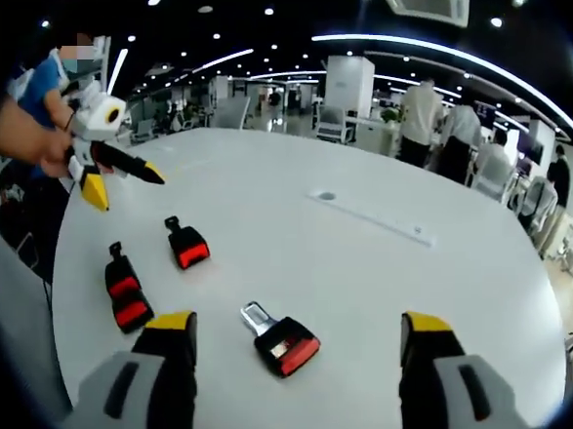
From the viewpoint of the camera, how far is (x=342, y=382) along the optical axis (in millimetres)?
138

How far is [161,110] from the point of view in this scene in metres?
4.955

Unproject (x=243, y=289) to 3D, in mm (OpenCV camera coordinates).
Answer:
(-53, 91, 238)

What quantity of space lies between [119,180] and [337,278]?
2.647 feet

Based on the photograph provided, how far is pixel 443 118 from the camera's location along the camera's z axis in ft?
5.370

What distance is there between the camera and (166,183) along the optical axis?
528 millimetres

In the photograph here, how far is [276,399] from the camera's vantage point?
0.125 m

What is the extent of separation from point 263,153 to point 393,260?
2.105ft

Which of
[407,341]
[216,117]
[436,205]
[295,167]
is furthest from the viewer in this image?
[216,117]

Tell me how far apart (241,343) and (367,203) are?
1.259 ft

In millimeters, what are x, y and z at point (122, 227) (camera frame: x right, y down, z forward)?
(-352, 23, 337)

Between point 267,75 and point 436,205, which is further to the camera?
point 267,75

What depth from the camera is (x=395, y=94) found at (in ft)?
15.527

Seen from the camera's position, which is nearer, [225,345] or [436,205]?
[225,345]

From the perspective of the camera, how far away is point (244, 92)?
5.436 meters

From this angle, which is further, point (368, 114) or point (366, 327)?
point (368, 114)

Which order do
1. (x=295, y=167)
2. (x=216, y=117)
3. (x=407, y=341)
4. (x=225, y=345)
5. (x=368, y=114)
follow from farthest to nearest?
(x=368, y=114)
(x=216, y=117)
(x=295, y=167)
(x=225, y=345)
(x=407, y=341)

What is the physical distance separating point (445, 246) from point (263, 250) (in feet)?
1.126

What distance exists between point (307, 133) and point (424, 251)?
16.745 ft

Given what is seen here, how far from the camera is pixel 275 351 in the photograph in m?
0.148

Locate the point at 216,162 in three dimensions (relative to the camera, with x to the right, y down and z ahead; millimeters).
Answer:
(-246, -185, 679)

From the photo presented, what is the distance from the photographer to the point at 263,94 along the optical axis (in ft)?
17.943

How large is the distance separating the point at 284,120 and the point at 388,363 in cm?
595.4
